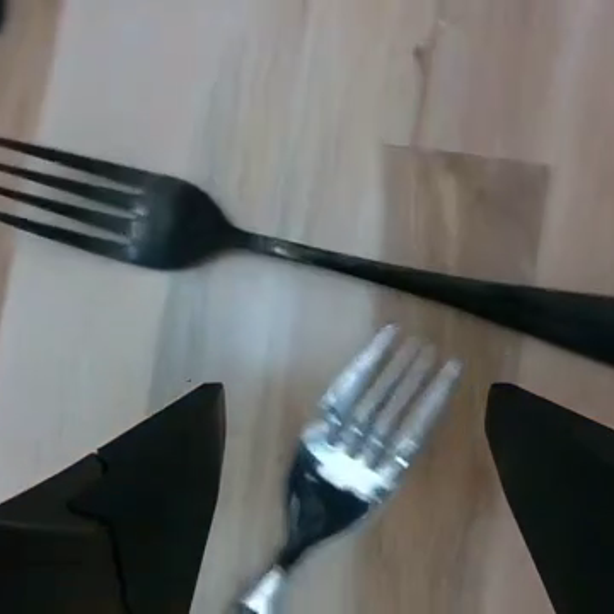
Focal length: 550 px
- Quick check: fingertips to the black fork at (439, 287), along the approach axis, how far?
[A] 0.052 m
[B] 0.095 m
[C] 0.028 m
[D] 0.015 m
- C
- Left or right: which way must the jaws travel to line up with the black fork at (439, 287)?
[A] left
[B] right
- B
